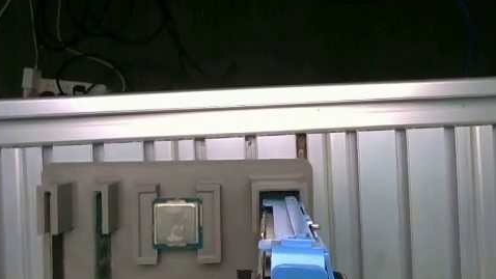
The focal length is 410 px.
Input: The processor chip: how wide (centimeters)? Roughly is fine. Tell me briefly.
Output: About 4 cm.
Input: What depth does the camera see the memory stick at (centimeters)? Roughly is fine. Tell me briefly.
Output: 29 cm from the camera.
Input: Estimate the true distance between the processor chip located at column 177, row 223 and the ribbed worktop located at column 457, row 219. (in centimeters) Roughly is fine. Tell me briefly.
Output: I'd say 22 cm.
